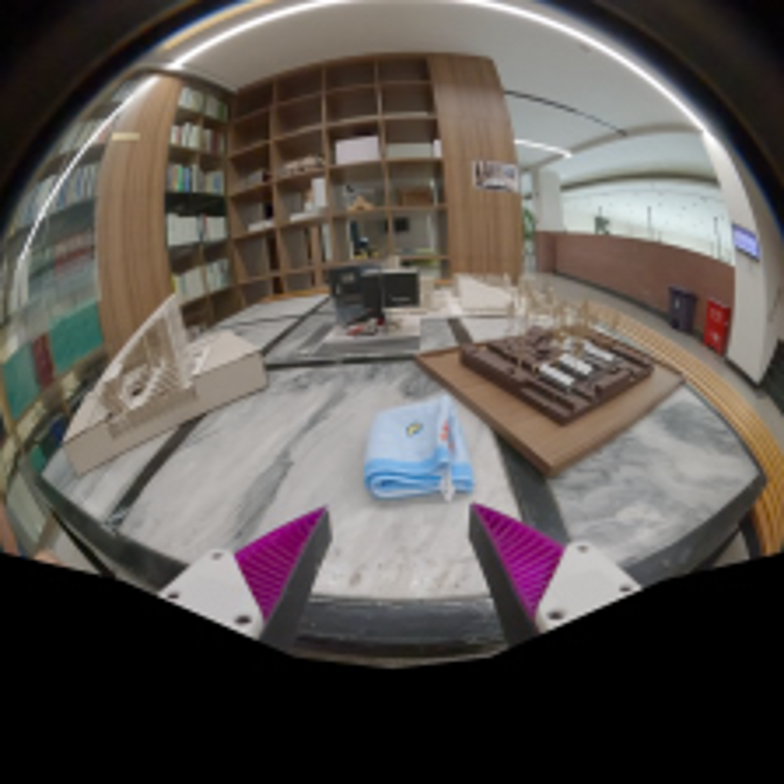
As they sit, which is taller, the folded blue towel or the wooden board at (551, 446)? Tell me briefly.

The one that's taller is the folded blue towel.

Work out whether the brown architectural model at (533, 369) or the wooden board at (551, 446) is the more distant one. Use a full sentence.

Depth comparison of the brown architectural model at (533, 369) and the wooden board at (551, 446): the farther is the brown architectural model.

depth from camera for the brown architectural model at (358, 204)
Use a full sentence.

From the lens, the brown architectural model at (358, 204) is about 246.9 cm away.

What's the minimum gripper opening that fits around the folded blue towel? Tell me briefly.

Measured across, the folded blue towel comes to 11.6 cm.

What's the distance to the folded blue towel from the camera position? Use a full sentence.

Relative to the camera, the folded blue towel sits at a depth of 36.8 cm.

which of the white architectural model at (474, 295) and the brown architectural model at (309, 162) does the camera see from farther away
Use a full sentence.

Between the brown architectural model at (309, 162) and the white architectural model at (474, 295), the one that lies farther from the camera is the brown architectural model.

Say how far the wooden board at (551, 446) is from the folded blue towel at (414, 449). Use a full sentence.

The vector from the wooden board at (551, 446) to the folded blue towel at (414, 449) has a length of 19.4 cm.

